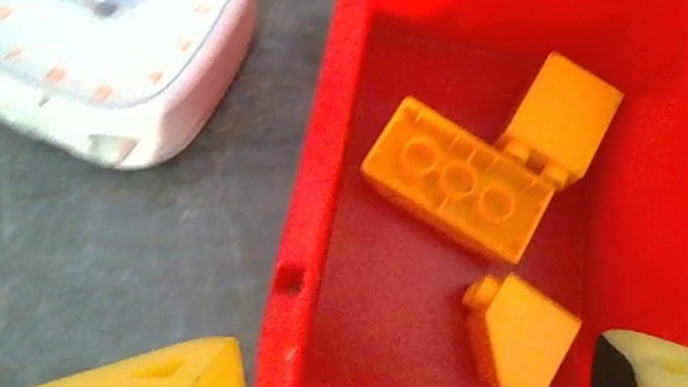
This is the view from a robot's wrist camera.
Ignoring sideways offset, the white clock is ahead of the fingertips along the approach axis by 145 mm.
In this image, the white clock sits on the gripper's left.
